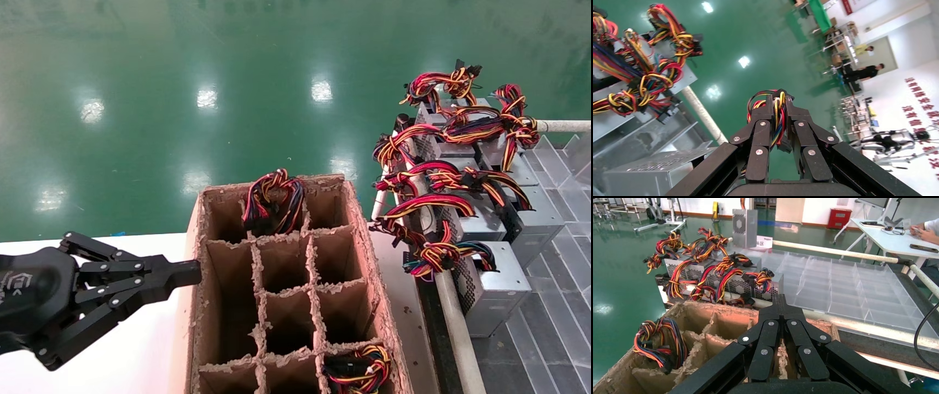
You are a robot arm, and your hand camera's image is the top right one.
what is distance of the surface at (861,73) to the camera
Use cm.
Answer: approximately 528.1cm
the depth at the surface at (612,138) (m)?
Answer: approximately 0.378m
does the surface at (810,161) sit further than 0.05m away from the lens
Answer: yep
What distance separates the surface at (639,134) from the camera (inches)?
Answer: approximately 16.7in
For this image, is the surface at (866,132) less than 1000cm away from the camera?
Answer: yep
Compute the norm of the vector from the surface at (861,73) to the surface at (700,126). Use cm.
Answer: approximately 566.2cm
